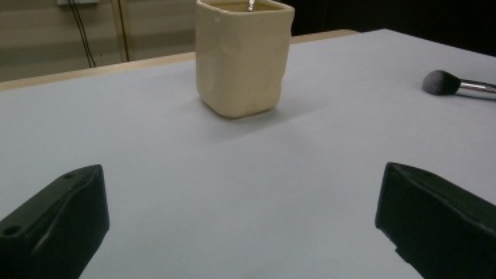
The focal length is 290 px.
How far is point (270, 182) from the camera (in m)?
0.241
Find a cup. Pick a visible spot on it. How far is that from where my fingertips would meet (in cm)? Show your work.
Where the fingertips would meet: pixel (238, 175), depth ~ 11.4 cm
Cup: pixel (243, 59), depth ~ 27.4 cm
Ahead = object depth - fingertip depth = 27.4 - 11.4 = 16.0 cm
Right of the fingertips ~ 1.8 cm
Down from the fingertips ~ -9.9 cm
Straight-line distance = sqrt(ahead**2 + right**2 + down**2) = sqrt(16.0**2 + 1.8**2 + (-9.9)**2) = 18.9 cm
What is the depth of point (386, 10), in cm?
115.8
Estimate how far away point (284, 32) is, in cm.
27.9
